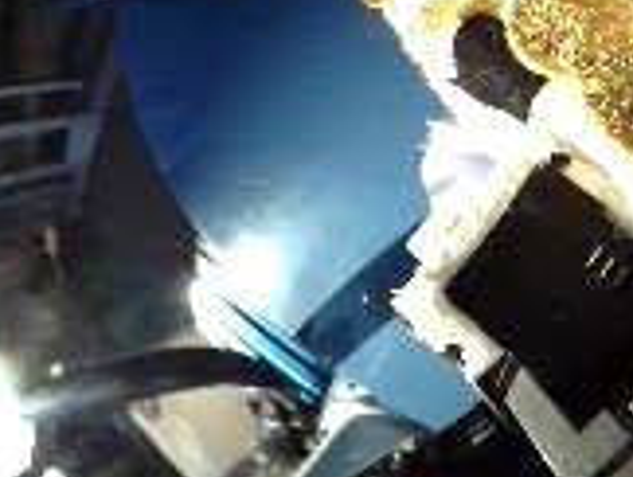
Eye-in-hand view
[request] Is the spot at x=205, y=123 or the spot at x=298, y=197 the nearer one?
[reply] The spot at x=298, y=197 is closest.
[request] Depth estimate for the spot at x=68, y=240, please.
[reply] It's 160.7 inches away.
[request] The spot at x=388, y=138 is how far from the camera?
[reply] 5.3 inches.
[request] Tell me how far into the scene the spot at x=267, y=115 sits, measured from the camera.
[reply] About 6.8 inches.
